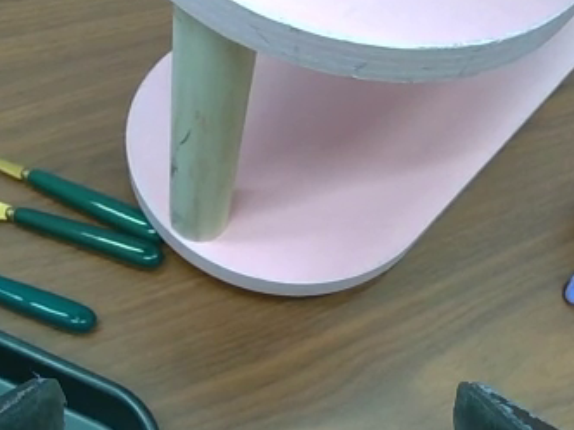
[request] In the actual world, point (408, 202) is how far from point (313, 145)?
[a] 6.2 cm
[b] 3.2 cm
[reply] [a]
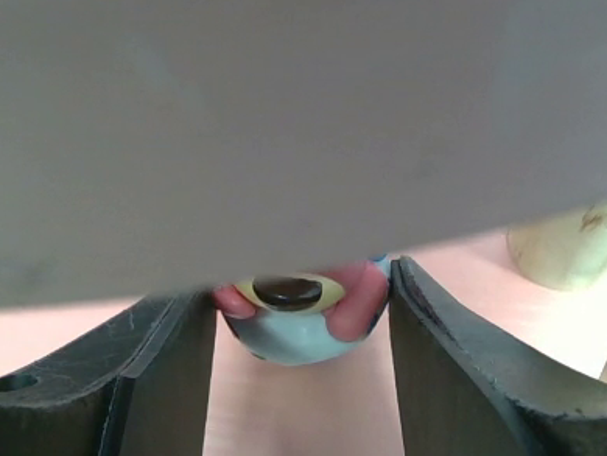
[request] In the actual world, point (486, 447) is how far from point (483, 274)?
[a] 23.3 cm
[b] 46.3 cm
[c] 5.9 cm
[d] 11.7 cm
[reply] [d]
